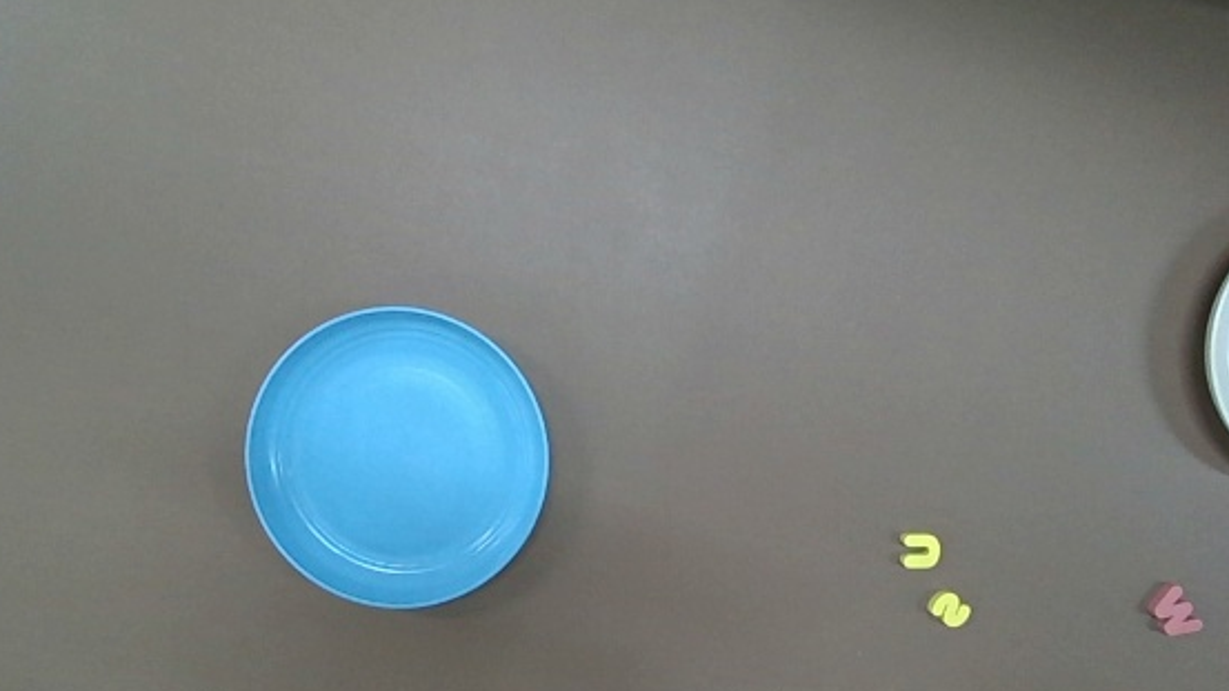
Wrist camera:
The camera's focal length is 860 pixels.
How broad is the blue plate near column 394, row 449 in centimetres? Digits only.
Answer: 19.8
Camera distance of the blue plate near column 394, row 449 in centimetres? Digits only.
Answer: 57.9
